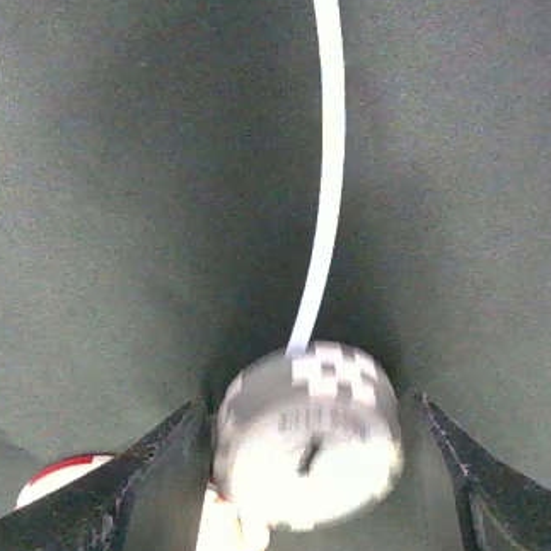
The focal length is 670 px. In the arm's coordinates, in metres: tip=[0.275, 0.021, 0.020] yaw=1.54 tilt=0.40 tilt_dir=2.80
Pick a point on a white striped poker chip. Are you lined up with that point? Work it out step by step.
White striped poker chip: at (232, 548)
Spot straight below the gripper: (309, 419)
Gap right in the image ≈ -0.020 m
Gap up in the image ≈ -0.039 m
Image right, in the arm's axes = (cos(yaw), sin(yaw)) = (cos(1.54), sin(1.54)) = (0.031, 1.000)
Image up, in the arm's axes = (-sin(yaw), cos(yaw)) = (-1.000, 0.031)
Move = gap right × image right + gap up × image up = -0.020 × (0.031, 1.000) + (-0.039) × (-1.000, 0.031) = (0.038, -0.021) m
Target = tip + move = (0.275, 0.021) + (0.038, -0.021) = (0.313, 0.000) m
Distance to move = √(0.038² + (-0.021)²) = 0.043 m
Lined up (within 0.02 m)? 0.043 ≥ 0.02, so no
